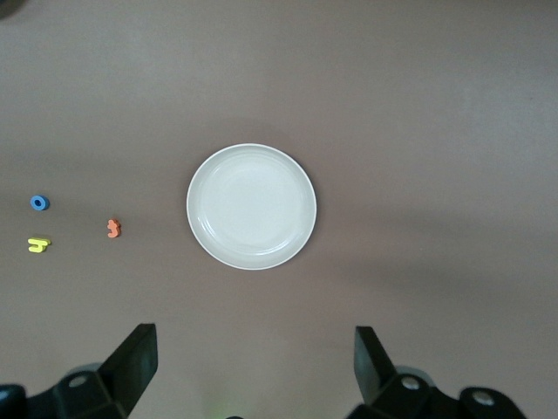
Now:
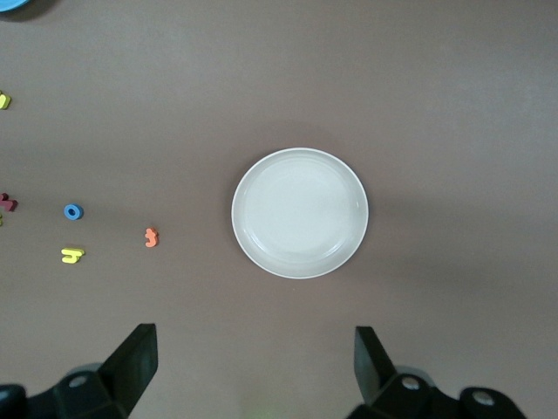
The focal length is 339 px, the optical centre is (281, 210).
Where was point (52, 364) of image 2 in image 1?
[19, 351]
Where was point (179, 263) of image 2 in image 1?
[140, 253]
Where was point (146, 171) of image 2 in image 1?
[108, 165]
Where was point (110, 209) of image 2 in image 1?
[74, 200]
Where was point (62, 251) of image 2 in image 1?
[28, 241]
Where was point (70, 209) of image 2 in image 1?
[36, 200]
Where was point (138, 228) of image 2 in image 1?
[101, 219]
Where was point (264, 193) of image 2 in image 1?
[219, 187]
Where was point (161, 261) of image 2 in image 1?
[123, 251]
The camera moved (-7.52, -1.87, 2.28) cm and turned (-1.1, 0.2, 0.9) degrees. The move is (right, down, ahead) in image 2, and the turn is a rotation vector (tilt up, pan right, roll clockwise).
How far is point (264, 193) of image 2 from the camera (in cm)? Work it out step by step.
Same point in image 1: (219, 187)
Lens distortion: small
Corrected for the turn = (219, 187) rotated by (1.1, -0.2, -0.9) degrees = (217, 181)
Disparity in x = 217 - 264 = -47 px
Pixels from centre = 217 - 281 = -64 px
Depth = (focal length * move right - pixels from centre * move ahead) / disparity = (339 * (-7.52) - (-64) * 2.28) / (-47) = (-2549.28 - (-145.92)) / (-47) = -2403.36 / (-47) = 51.1 cm
